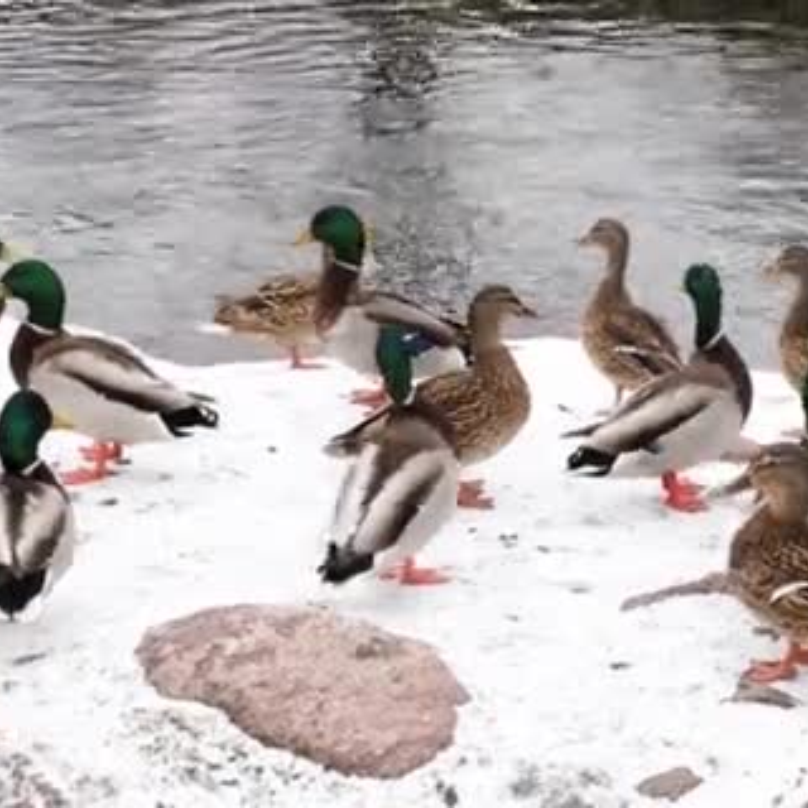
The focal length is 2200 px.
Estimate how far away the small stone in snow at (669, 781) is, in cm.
518.8
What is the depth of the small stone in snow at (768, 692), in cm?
554.7
